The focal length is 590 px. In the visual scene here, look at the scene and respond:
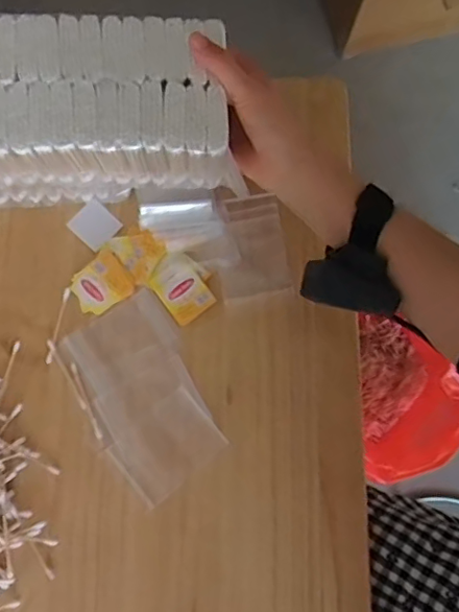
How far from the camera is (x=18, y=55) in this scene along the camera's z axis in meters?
0.446

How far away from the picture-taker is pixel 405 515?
585mm

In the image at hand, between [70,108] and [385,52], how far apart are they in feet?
3.131

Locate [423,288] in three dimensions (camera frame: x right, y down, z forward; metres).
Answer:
(0.145, -0.013, 0.446)

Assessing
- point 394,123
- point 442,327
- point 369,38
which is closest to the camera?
point 442,327

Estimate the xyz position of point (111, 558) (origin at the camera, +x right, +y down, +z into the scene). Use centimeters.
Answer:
(-10.5, 22.2, 53.5)

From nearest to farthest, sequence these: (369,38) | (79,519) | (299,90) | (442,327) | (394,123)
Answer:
(442,327), (79,519), (299,90), (369,38), (394,123)

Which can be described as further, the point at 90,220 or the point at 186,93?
the point at 90,220

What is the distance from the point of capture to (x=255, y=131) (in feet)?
1.521

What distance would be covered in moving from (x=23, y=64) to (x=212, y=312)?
27.0 cm

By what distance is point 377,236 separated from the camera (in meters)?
0.449

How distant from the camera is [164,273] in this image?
22.50 inches

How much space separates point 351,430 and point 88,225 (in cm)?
32.3

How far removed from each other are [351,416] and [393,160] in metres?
1.076

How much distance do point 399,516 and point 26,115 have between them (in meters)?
0.488

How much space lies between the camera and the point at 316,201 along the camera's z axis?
0.466 metres

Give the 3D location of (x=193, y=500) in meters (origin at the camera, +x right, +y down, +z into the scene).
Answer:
(-0.033, 0.176, 0.547)

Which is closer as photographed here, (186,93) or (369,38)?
(186,93)

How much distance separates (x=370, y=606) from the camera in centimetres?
54.2

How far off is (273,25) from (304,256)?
1113 mm

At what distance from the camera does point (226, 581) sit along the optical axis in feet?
1.761

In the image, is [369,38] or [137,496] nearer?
[137,496]

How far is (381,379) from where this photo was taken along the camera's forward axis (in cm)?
103.8
